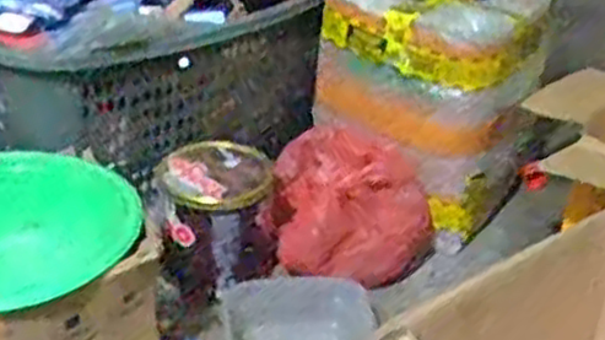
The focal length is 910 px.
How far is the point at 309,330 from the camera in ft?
3.457

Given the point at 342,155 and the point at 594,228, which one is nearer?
the point at 594,228

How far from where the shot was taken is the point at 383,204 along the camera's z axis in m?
1.222

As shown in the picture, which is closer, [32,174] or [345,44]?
[32,174]

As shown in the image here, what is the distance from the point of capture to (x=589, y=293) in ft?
3.287

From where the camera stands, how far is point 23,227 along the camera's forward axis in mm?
966

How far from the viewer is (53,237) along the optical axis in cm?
96.0

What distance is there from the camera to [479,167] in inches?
48.37

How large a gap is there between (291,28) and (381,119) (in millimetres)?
178

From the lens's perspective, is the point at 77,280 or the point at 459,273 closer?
the point at 77,280

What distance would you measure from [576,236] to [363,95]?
0.386 m

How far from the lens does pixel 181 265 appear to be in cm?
115.8

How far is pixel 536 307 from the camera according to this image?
1035mm

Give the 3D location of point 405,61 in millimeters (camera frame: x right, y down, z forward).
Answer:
(136, -142, 1195)

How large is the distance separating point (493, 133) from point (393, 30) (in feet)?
0.637

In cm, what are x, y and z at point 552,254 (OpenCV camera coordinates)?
(28.0, 9.5, 99.9)

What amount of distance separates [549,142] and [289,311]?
424 mm

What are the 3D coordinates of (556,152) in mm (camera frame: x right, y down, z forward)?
(332, -22, 1167)

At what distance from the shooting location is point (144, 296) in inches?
38.39

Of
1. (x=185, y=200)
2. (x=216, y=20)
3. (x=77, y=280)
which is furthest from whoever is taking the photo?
(x=216, y=20)

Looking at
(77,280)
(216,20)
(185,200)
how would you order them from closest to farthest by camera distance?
(77,280)
(185,200)
(216,20)

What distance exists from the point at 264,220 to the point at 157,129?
18.8 centimetres

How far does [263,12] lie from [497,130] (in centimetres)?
36.1
